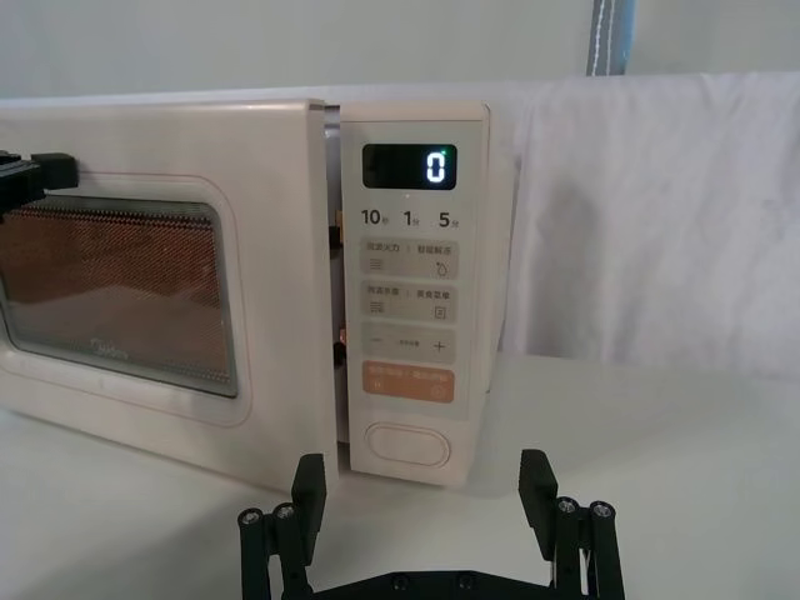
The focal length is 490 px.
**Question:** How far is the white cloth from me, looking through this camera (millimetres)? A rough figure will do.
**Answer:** It's about 570 mm away.

